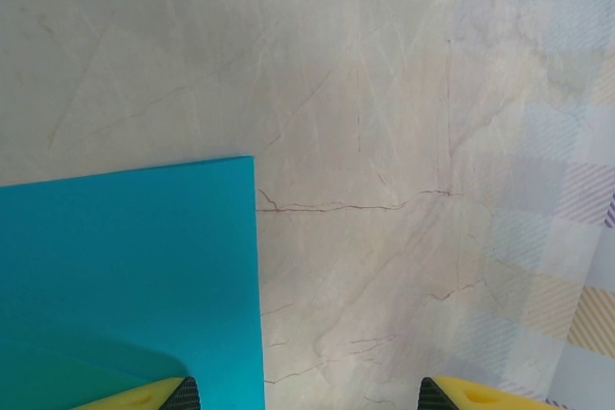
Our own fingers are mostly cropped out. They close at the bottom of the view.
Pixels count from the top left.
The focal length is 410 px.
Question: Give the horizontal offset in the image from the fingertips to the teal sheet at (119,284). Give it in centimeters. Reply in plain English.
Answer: Taken left-right from the claw, the teal sheet at (119,284) is located 3.5 centimeters to the left.

